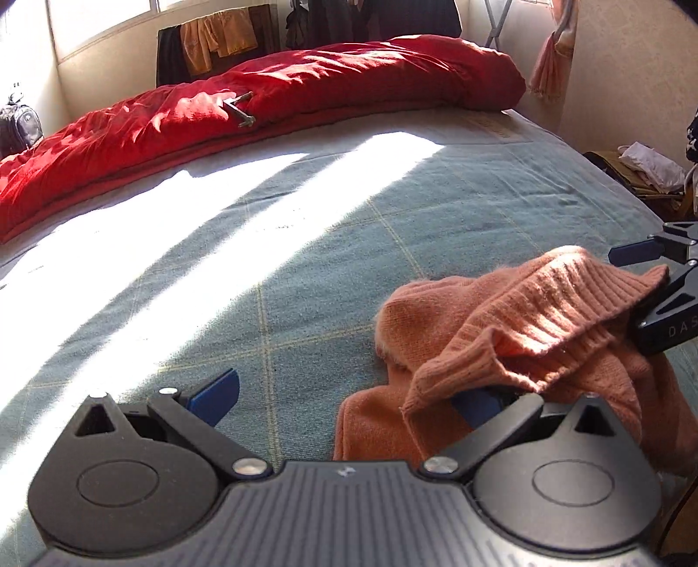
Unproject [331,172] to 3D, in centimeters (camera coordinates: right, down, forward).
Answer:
(-2.2, -19.0, 48.2)

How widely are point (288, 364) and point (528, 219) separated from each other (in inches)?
14.14

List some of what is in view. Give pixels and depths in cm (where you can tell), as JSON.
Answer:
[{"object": "grey-green checked bedspread", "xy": [349, 244], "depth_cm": 36.5}, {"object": "cluttered stand", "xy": [645, 170]}, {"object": "rust-orange knitted sweater", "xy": [501, 322]}]

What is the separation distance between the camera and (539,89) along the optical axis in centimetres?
144.7

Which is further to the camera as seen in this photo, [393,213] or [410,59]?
[410,59]

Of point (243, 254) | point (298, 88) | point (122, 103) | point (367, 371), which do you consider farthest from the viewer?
point (122, 103)

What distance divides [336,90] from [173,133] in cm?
36.5

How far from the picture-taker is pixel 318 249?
362 mm

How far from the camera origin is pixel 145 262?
0.377m

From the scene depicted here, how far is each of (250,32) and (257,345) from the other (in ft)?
5.486

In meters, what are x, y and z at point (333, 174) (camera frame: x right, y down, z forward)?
(-0.018, -0.184, 0.476)

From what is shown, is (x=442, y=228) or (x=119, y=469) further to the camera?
(x=442, y=228)

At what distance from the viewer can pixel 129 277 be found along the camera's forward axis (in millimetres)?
361

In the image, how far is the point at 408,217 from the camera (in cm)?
39.2

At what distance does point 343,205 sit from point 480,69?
2.067 feet

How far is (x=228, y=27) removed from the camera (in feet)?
3.651

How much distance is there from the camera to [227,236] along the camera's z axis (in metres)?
0.393

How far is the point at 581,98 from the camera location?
3.935 ft
